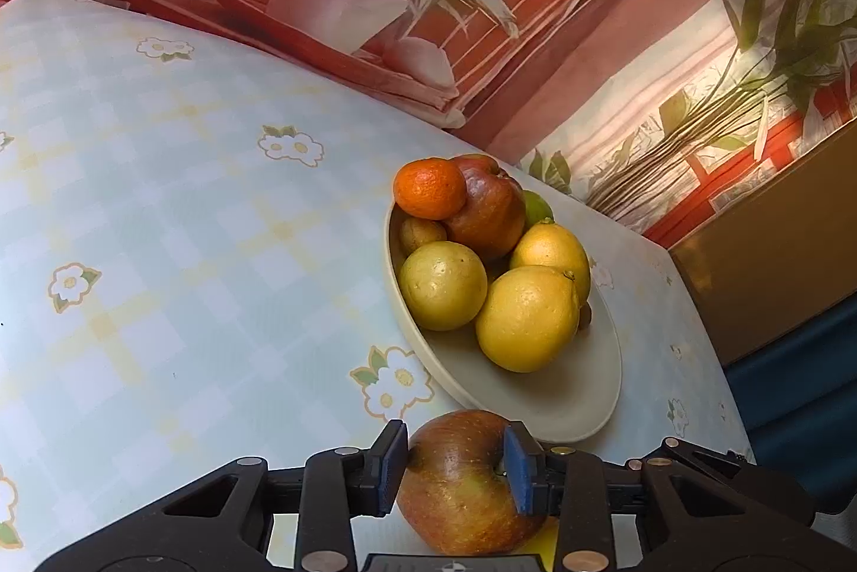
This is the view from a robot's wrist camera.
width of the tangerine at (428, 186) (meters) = 0.037
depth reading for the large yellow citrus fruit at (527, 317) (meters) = 0.207
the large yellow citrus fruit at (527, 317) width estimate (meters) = 0.046
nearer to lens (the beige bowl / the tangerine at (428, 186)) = tangerine
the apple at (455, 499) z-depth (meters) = 0.123
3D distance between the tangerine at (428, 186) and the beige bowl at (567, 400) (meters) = 0.147
